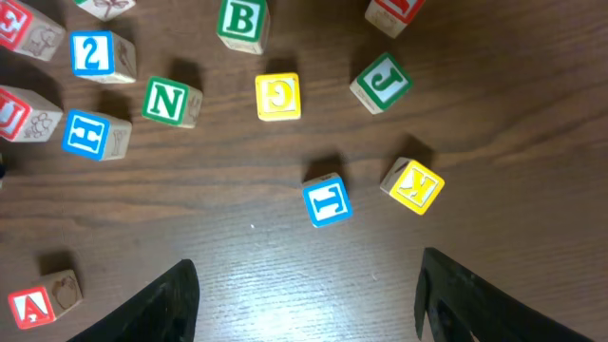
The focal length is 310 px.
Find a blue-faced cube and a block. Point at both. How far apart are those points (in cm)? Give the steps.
Blue-faced cube: at (324, 190), depth ≈ 22.0 cm
Block: at (412, 184), depth ≈ 22.0 cm
Difference in the image plane ≈ 6.3 cm
Depth difference = 22.0 − 22.0 = 0.0 cm
Straight-line distance = √(difference in the image plane² + depth difference²) = √(6.3² + 0.0²) = 6.3 cm
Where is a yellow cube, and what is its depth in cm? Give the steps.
Location: (277, 85)
Edges: (276, 74), (280, 120)
Size in the image = √((280 − 276)² + (120 − 74)²) = 46 px
True size ≈ 3.1 cm
Distance from the camera = focal length × true size / size in the image = 310 × 3.1 / 46 = 20.9 cm
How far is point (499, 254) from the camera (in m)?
0.26
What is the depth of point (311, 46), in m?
0.24
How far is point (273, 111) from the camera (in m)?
0.21
